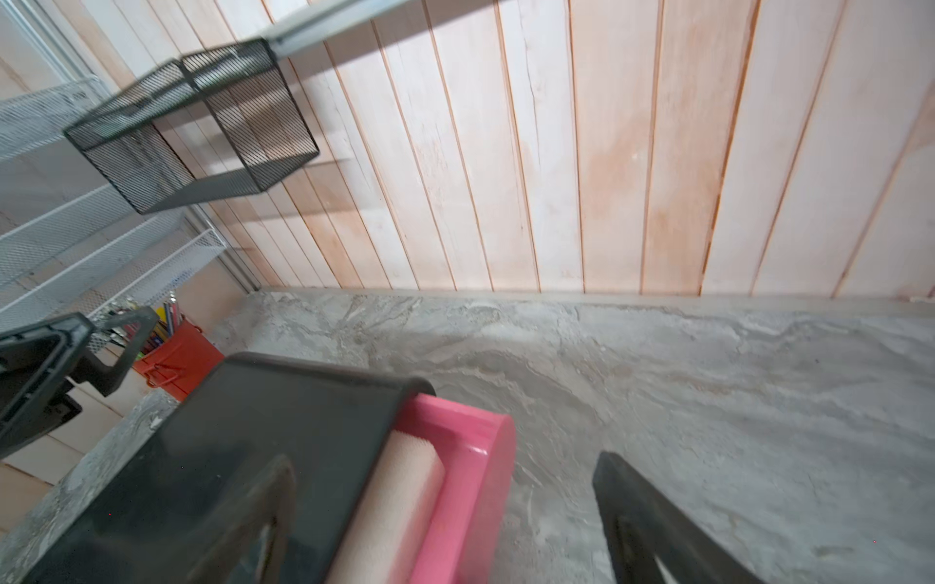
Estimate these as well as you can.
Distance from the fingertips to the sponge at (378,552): 105mm.
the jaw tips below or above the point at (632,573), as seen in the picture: Above.
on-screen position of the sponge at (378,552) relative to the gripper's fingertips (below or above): Below.
